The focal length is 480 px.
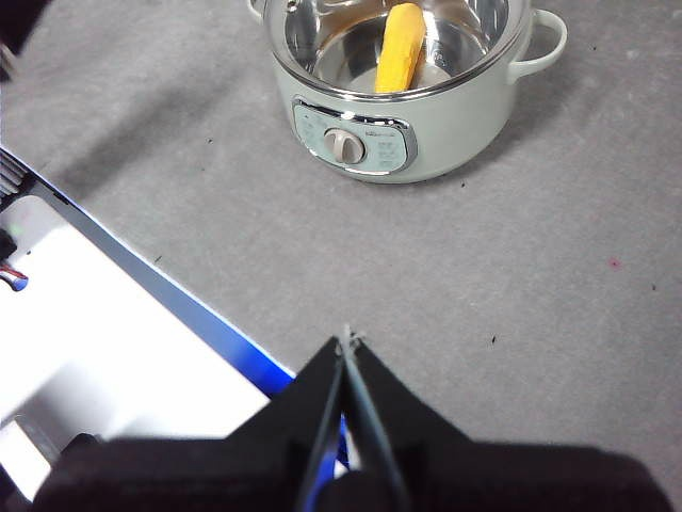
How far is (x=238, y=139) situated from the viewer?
566 mm

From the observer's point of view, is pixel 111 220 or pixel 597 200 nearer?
pixel 597 200

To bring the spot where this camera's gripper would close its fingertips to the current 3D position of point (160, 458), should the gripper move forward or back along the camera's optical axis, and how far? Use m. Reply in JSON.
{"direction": "back", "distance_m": 0.068}

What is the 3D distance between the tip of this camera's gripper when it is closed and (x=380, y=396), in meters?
0.028

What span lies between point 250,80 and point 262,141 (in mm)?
100

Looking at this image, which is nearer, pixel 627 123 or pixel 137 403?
pixel 137 403

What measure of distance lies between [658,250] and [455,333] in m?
0.201

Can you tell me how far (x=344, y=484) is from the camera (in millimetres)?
80

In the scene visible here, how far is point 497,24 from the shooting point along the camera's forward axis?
44.7cm

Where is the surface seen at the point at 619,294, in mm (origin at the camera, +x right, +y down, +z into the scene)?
(239, 36, 428)

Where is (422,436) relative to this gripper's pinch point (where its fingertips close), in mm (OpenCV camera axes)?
(11, 1, -42)

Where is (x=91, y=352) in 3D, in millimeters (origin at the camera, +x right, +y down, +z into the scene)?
(-249, 95, 466)

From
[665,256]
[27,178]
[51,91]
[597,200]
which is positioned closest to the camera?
[665,256]

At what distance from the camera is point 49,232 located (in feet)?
1.761

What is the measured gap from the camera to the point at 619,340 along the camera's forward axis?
41.1cm

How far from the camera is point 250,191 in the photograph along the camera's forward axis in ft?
1.742

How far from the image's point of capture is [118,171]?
56.7cm

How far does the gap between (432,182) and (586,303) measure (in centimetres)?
18.8

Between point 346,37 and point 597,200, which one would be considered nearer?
point 597,200

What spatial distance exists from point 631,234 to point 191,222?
1.446 ft

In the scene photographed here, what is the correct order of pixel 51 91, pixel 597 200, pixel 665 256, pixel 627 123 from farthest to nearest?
pixel 51 91 > pixel 627 123 > pixel 597 200 > pixel 665 256

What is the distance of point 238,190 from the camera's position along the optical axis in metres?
0.534

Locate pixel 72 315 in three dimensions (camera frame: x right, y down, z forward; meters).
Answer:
(-0.278, 0.061, 0.486)

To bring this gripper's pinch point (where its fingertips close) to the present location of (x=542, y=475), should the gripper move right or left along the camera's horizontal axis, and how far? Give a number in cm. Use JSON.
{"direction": "right", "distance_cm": 2.1}

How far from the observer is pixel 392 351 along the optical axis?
1.423 feet

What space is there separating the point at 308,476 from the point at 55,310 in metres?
0.506

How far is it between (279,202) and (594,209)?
1.040ft
